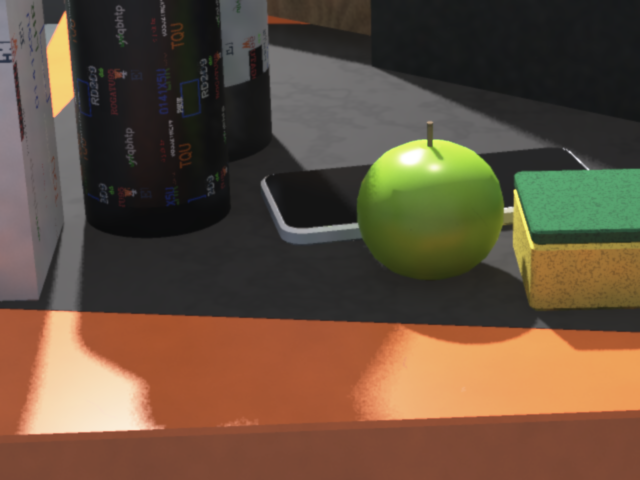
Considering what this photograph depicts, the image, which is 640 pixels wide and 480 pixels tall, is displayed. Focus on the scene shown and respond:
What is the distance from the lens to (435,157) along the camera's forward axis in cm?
61.6

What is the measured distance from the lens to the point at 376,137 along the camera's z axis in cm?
80.7

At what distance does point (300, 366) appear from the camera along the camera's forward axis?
572 mm

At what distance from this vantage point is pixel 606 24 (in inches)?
31.92

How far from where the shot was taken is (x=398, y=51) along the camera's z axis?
35.80 inches

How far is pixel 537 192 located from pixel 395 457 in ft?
0.49

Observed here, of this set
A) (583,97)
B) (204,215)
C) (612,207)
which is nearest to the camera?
(612,207)

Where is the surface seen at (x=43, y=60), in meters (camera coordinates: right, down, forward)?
(-0.120, -0.078, 0.668)

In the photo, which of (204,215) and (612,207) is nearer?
(612,207)

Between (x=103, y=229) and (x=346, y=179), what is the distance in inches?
4.63

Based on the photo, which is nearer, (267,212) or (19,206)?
(19,206)

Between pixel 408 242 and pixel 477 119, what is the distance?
0.23 meters

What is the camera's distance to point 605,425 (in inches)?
21.03

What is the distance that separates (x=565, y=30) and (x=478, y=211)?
250 mm

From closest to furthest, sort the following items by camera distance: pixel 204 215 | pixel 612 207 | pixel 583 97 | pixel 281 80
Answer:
pixel 612 207 < pixel 204 215 < pixel 583 97 < pixel 281 80

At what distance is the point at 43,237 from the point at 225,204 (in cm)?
9.6

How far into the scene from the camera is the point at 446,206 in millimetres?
606

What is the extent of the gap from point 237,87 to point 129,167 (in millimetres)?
109

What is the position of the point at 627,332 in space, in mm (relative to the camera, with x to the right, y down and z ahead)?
(118, 36, 590)

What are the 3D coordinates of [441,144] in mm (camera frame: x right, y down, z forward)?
(50, -39, 627)

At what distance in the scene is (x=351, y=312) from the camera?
0.61 m

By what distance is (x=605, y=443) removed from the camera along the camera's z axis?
0.54 m

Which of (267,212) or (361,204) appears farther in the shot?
(267,212)
